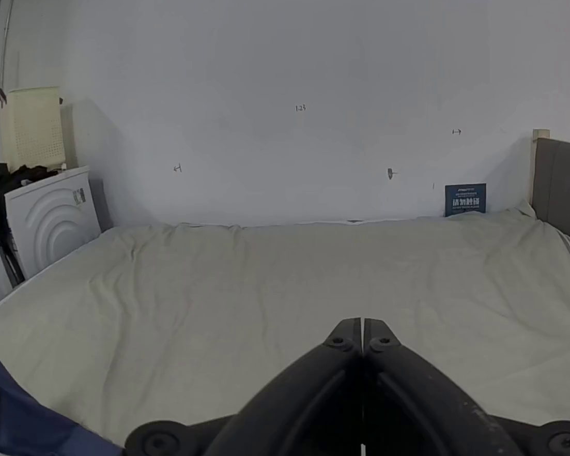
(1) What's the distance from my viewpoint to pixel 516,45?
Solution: 723 mm
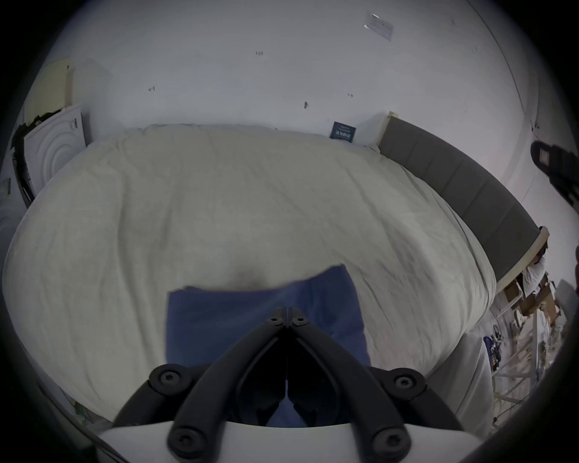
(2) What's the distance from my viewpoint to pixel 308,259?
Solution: 272 mm
